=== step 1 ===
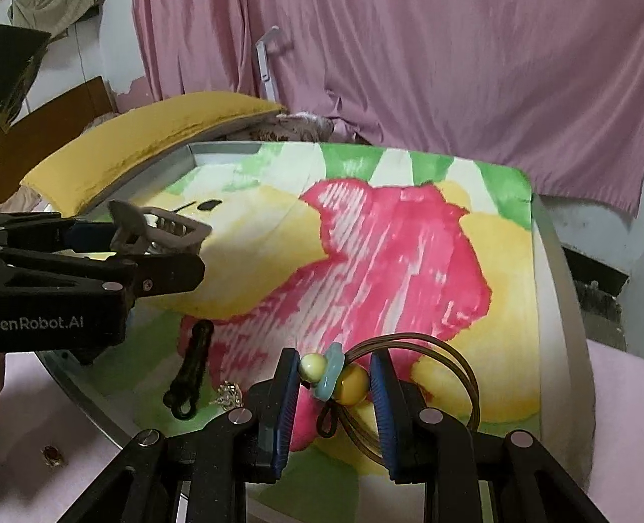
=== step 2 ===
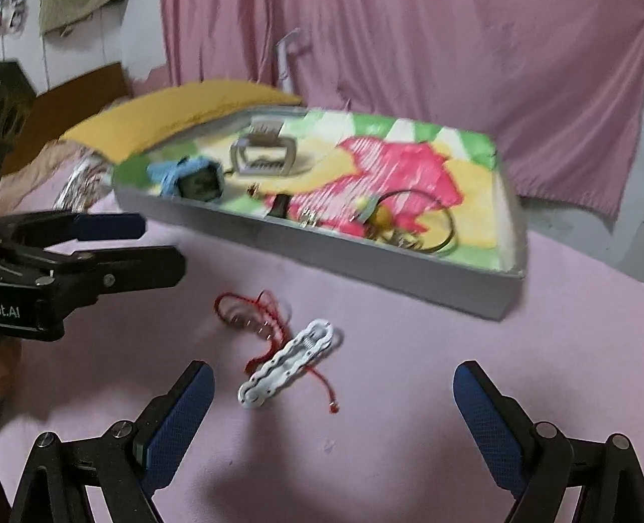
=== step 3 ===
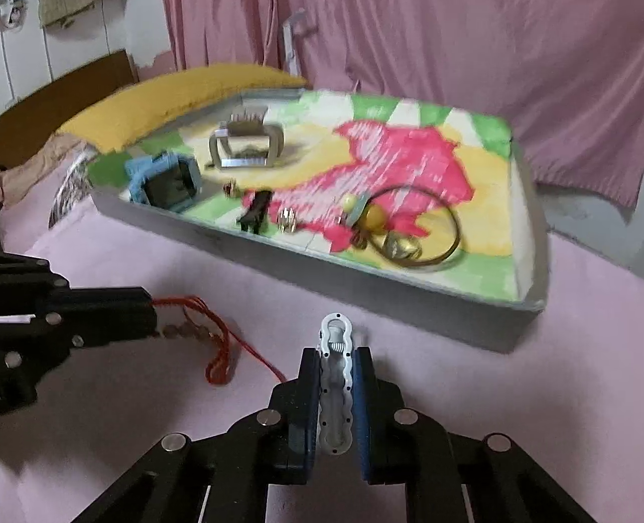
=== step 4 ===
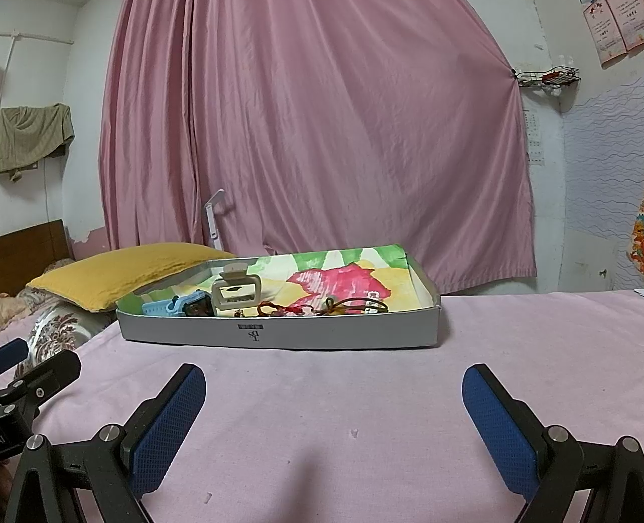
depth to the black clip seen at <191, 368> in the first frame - 13.5 cm.
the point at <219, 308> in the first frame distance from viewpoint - 16.7 cm.
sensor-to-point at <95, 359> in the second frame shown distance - 13.9 cm.
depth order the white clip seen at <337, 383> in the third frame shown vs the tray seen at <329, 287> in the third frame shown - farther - The tray.
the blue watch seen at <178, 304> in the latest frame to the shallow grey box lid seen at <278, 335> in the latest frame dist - 11.0 cm.
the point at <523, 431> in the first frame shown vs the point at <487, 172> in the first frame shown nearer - The point at <523, 431> in the first frame shown.
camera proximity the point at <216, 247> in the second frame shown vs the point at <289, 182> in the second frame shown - The point at <216, 247> in the second frame shown.
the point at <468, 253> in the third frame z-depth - 17.1 cm.
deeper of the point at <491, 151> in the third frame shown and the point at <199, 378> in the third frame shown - The point at <491, 151> in the third frame shown.
